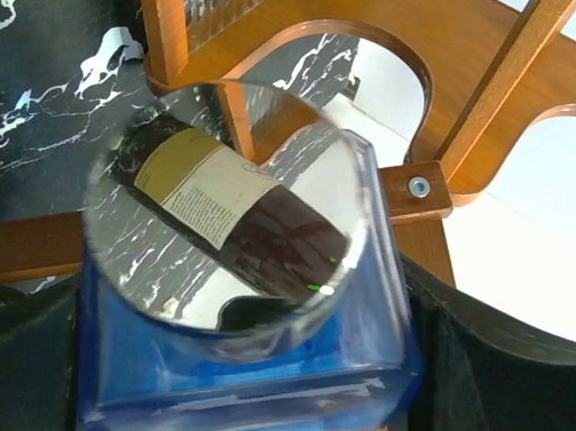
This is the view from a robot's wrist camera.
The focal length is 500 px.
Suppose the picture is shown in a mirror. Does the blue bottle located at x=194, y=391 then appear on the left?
No.
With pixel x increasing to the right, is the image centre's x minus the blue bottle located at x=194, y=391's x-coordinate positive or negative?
Positive.
